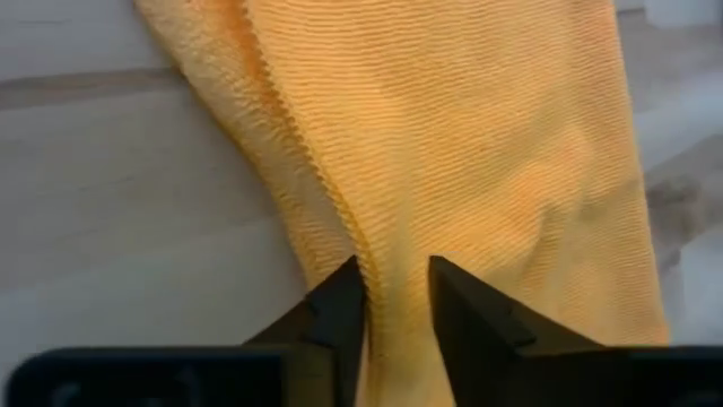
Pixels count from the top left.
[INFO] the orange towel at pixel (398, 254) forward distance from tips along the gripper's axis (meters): 0.006
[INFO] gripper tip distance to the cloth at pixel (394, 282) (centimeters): 0.4
